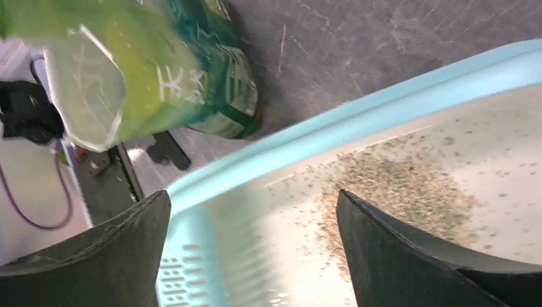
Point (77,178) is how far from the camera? approx. 0.583 m
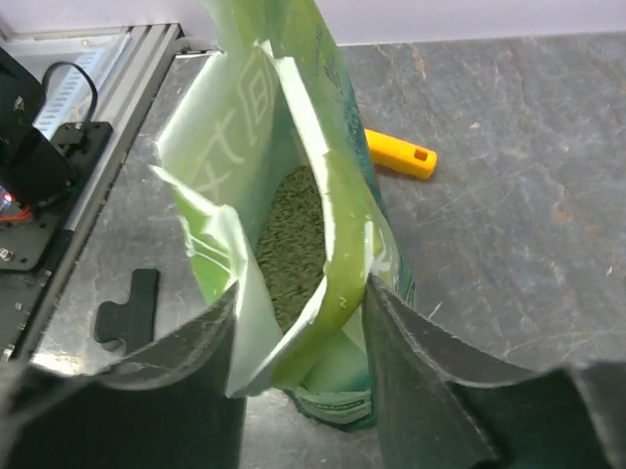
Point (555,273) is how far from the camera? approx. 0.334 m
